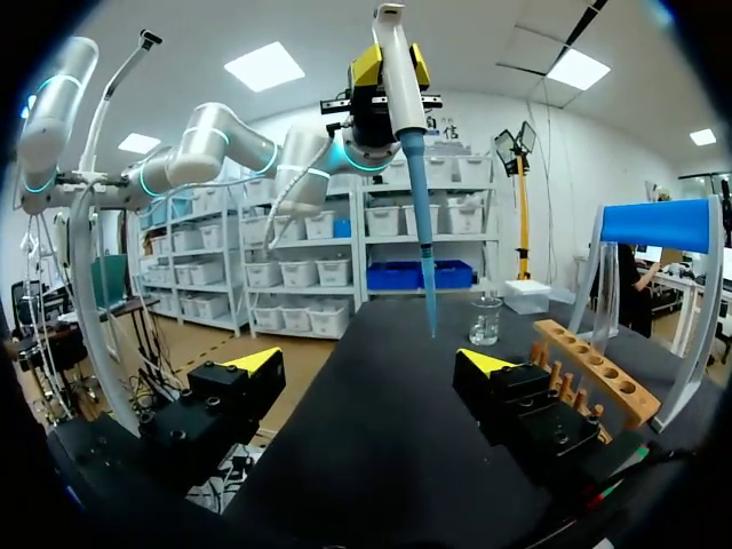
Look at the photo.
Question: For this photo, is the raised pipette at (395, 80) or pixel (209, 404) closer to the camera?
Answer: pixel (209, 404)

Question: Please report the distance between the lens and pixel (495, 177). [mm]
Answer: 1727 millimetres

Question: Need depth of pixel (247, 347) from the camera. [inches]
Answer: 79.0 inches

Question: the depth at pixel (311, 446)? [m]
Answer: 0.200 metres

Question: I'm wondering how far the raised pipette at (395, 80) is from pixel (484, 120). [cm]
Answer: 273.3 centimetres

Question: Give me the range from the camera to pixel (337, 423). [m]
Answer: 0.242 metres

